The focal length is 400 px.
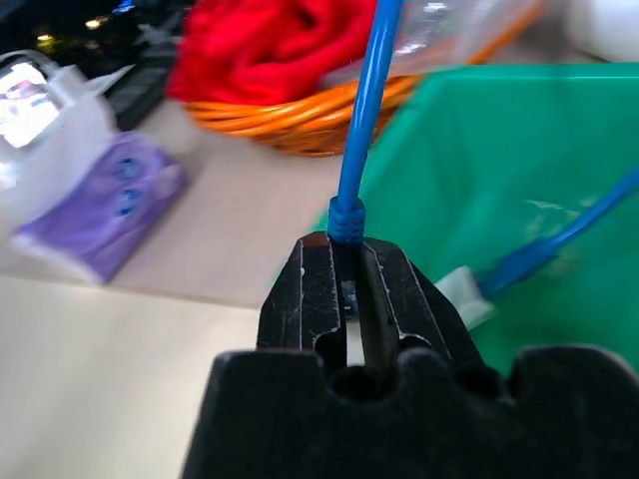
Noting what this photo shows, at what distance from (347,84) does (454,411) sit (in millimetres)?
199

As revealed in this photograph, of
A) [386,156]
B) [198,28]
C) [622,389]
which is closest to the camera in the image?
[622,389]

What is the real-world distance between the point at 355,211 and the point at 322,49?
0.171 metres

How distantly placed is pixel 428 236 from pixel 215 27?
191 millimetres

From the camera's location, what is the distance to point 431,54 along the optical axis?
0.599 ft

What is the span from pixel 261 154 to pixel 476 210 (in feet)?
0.621

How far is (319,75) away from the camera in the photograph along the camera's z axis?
8.89 inches

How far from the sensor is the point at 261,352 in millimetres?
61

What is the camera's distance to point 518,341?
16.7 cm

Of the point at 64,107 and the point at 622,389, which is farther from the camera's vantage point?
the point at 64,107

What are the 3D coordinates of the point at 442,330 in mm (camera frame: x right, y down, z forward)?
(22, 15, 66)

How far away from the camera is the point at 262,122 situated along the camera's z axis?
0.236 m

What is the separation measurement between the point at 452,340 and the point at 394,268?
0.76 inches

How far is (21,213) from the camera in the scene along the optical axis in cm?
25.9

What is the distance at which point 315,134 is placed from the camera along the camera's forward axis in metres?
0.262

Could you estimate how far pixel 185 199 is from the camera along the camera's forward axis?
0.338 metres

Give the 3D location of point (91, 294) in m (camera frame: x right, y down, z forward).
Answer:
(-0.172, 0.043, 0.302)

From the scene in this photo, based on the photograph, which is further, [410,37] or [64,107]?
[64,107]

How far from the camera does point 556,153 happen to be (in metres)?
0.177

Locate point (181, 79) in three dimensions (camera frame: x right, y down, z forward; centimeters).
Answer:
(-9.0, -10.8, 26.5)

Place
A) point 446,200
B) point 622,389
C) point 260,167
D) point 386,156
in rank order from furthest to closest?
point 260,167 > point 446,200 > point 386,156 > point 622,389

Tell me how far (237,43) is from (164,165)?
0.123m

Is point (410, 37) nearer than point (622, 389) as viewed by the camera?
No
